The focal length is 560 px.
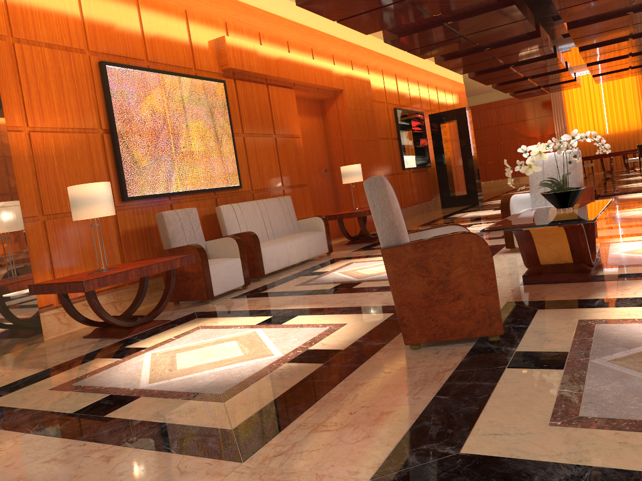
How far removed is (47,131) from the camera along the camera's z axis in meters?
5.14

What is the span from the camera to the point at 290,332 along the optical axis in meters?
3.81

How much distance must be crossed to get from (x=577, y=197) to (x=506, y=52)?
8685mm

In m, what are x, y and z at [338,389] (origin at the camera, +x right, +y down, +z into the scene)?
(0.08, 0.80, 2.59)

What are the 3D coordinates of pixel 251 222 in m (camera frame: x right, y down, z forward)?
(-0.88, 0.06, 7.09)

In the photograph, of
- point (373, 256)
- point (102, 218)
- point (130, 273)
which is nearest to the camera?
point (130, 273)

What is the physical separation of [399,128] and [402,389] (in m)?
10.9

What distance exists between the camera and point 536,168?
436cm

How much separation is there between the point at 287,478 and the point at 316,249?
18.8 feet

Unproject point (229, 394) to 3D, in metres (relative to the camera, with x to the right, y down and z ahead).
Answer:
(-0.45, 0.87, 2.74)

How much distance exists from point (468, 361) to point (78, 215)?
3296mm

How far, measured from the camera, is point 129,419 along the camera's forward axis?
8.57 feet

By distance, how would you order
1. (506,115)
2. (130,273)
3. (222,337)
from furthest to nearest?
(506,115) → (130,273) → (222,337)

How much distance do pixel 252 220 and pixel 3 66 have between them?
3268mm

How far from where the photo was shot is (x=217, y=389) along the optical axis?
9.32ft

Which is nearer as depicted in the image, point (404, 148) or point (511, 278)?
point (511, 278)

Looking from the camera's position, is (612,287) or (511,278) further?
(511,278)

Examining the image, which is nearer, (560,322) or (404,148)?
(560,322)

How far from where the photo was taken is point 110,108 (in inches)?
225

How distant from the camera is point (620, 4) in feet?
30.7

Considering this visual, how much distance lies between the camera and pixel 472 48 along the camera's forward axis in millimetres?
11472

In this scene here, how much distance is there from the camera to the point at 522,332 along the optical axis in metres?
3.02

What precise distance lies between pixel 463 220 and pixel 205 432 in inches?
342
